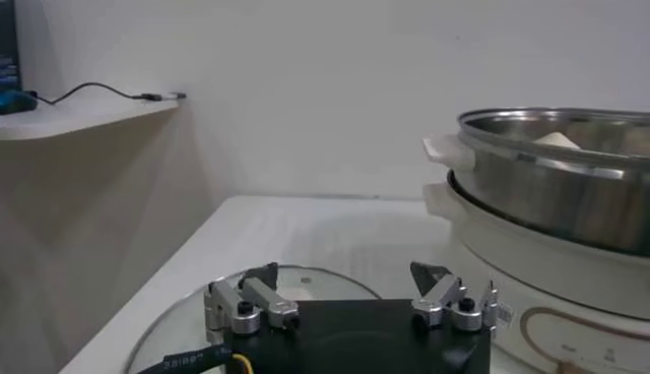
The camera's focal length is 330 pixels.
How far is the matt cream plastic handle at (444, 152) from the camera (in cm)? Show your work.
True span ≈ 4.6 cm
Opposite edges: (426, 152), (473, 152)
Span in the image = 473 - 426 = 47 px
Distance = focal length * true span / span in the image = 330 * 4.6 / 47 = 32.3 cm
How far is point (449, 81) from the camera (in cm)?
63.2
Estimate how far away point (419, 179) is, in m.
0.705
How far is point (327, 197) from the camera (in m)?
0.733
